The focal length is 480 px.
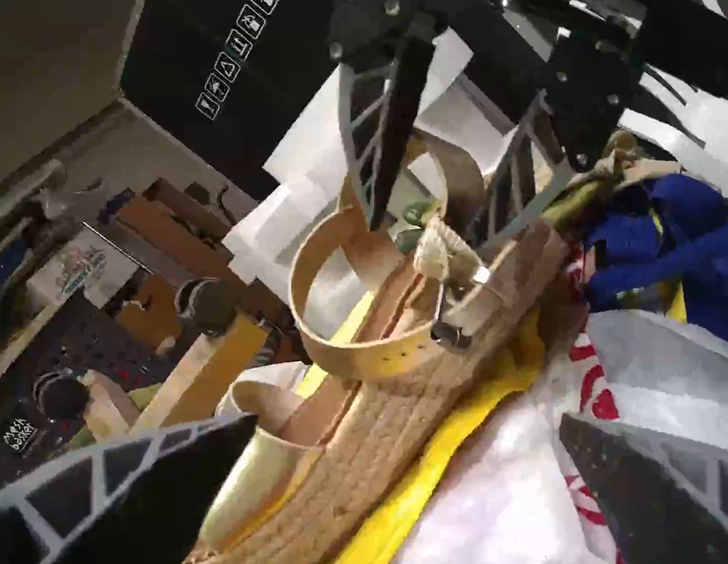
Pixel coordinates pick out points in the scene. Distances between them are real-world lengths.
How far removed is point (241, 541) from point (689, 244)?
236mm

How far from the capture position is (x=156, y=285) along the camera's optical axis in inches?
90.58

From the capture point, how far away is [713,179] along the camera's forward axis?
28.97 inches

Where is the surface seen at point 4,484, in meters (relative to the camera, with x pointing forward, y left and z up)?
(0.604, 0.504, -0.278)

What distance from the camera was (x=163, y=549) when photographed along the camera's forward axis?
0.081 metres

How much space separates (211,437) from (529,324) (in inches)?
7.09

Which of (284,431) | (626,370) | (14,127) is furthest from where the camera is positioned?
(14,127)

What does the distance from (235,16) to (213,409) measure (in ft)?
3.659

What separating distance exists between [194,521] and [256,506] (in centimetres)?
10.5

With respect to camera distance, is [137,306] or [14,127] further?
[14,127]

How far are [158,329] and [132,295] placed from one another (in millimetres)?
206

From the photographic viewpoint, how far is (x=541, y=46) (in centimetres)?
99.7

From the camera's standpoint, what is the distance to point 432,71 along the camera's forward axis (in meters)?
0.871

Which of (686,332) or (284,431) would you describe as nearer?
(686,332)

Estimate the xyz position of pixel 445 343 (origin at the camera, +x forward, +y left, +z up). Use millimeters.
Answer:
(187, -32, -24)

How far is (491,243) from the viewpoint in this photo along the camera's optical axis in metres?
0.165

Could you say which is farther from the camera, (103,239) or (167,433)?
(103,239)

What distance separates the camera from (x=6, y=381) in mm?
654

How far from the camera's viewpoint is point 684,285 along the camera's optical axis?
210 mm

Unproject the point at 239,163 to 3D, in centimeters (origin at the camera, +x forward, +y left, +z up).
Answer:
(154.7, 40.1, 38.2)

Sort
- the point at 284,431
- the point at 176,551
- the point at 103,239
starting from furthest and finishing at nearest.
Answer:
the point at 103,239 > the point at 284,431 > the point at 176,551

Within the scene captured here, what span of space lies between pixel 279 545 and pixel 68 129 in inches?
128.36

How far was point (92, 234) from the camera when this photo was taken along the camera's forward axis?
2236 mm
